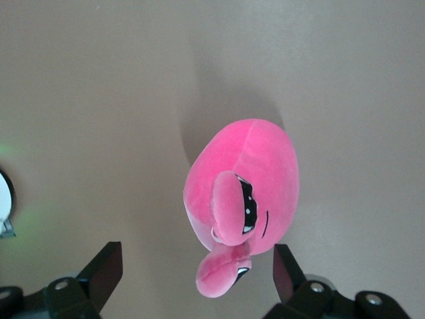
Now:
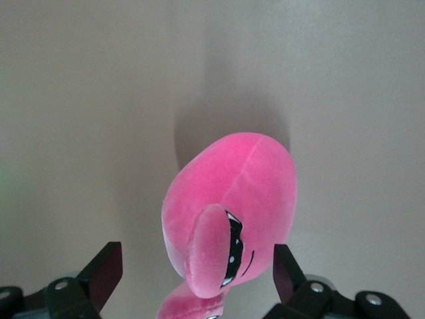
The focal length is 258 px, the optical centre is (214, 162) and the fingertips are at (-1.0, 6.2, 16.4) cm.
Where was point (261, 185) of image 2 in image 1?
[262, 156]
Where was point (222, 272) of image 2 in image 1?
[241, 218]
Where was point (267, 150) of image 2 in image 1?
[262, 129]
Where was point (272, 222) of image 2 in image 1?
[279, 185]
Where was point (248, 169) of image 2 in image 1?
[249, 146]
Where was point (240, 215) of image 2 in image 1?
[248, 180]
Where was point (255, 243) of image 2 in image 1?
[267, 204]
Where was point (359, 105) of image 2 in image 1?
[335, 78]
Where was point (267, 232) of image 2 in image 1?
[276, 193]
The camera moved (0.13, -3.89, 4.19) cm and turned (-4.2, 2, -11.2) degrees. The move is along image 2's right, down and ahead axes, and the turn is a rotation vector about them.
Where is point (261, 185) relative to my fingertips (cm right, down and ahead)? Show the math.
In image 1: (262, 156)
Lens distortion: small
Without the rotation = (262, 156) rotated by (4.2, -2, 11.2) degrees = (255, 146)
Parallax in y = 146 - 185 = -39 px
Pixels from centre = 146 - 162 = -16 px
Depth = (focal length · move down - pixels from centre · move ahead) / parallax = (258 · (-3.89) - (-16) · 4.19) / (-39) = (-1003.62 - (-67.04)) / (-39) = -936.58 / (-39) = 24.0 cm
Right of the camera = (x - centre x) · depth / focal length = (261 - 214) · 24.0 / 258 = 4.4 cm
Down from the camera = (y - centre y) · depth / focal length = (185 - 162) · 24.0 / 258 = 2.1 cm
Offset = (right, down, depth) - fingertips = (4.4, 2.1, 24.0) - (-1.0, 6.2, 16.4) = (5.4, -4.1, 7.6) cm
Would the fingertips close on that exact spot? no
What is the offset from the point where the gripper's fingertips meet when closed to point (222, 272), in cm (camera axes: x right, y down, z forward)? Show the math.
In image 1: (241, 218)
Lens distortion: small
Without the rotation = (241, 218) rotated by (4.2, -2, 11.2) degrees = (222, 202)
Parallax in y = 202 - 272 = -70 px
Pixels from centre = 202 - 162 = 40 px
Depth = (focal length · move down - pixels from centre · move ahead) / parallax = (258 · (-3.89) - 40 · 4.19) / (-70) = (-1003.62 - 167.6) / (-70) = -1171.22 / (-70) = 16.7 cm
Right of the camera = (x - centre x) · depth / focal length = (222 - 214) · 16.7 / 258 = 0.5 cm
Down from the camera = (y - centre y) · depth / focal length = (272 - 162) · 16.7 / 258 = 7.1 cm
Offset = (right, down, depth) - fingertips = (0.5, 7.1, 16.7) - (-1.0, 6.2, 16.4) = (1.5, 0.9, 0.3) cm
Would the fingertips close on that exact spot? yes
